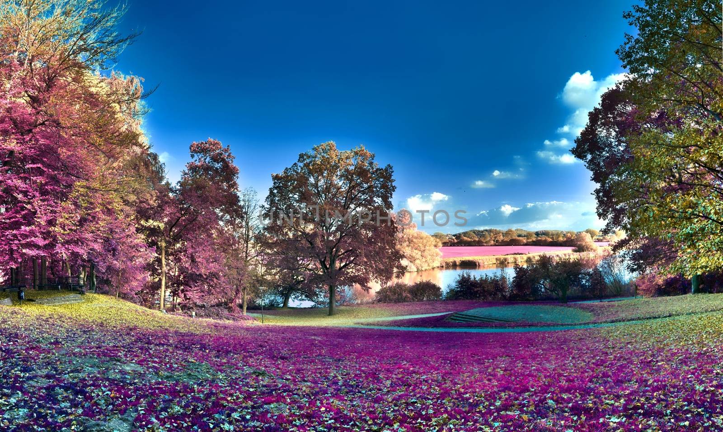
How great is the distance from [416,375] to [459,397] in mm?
1915

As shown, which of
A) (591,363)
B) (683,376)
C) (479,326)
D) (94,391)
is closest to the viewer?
(94,391)

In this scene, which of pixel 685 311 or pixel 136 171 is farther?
pixel 136 171

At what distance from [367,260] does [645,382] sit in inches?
840

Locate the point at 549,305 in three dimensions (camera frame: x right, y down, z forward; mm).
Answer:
(12432, 5894, 24906)

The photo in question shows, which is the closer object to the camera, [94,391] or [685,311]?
[94,391]

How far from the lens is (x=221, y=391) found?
568 centimetres

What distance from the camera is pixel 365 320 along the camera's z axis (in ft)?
82.5

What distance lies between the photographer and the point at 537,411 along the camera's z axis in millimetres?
5219

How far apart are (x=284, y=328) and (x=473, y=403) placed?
1289cm

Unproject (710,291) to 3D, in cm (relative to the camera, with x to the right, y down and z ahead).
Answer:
(2195, 475, 2369)

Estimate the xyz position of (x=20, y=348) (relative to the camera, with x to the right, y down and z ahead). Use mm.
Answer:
(-6350, 2454, 6996)

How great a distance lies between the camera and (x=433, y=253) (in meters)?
58.2

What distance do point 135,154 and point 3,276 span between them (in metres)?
10.00

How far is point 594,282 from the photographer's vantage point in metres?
30.5

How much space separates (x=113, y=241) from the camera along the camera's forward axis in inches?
763

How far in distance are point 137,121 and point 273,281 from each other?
16396mm

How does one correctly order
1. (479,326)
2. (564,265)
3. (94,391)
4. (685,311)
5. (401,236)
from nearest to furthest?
(94,391) < (685,311) < (479,326) < (564,265) < (401,236)

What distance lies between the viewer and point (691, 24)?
1202cm

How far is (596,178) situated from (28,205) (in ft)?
96.0

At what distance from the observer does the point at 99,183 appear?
1648 centimetres

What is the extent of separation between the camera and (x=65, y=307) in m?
14.3
